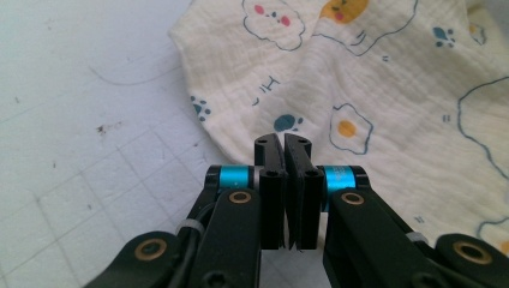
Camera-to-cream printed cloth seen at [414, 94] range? 167 millimetres.
